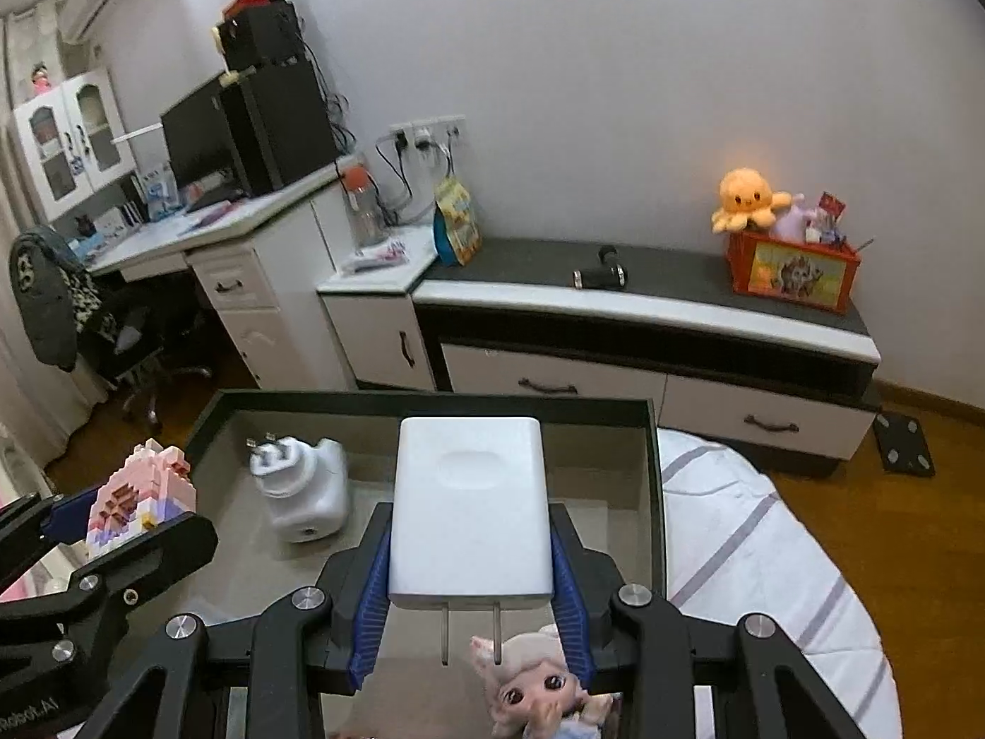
How broad is the large white charger? (Unit: centimetres) Answer in a sentence. -> I'd put it at 3.8 cm.
Can you see whether the large white charger or the toy bin is farther from the camera? Tell me briefly. -> The toy bin, I'd say.
Which one's further back, the orange plush at (748, 198) or the small big-eyed doll at (532, 693)? Answer in a sentence. -> The orange plush is the more distant one.
